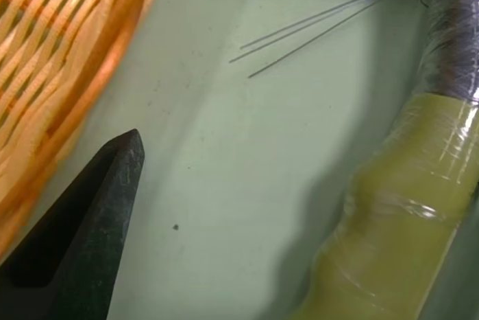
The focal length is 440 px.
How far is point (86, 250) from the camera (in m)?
0.082
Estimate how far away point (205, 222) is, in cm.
12.5
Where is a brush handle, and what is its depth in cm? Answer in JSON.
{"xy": [387, 240], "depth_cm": 9.9}
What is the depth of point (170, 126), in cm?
12.5
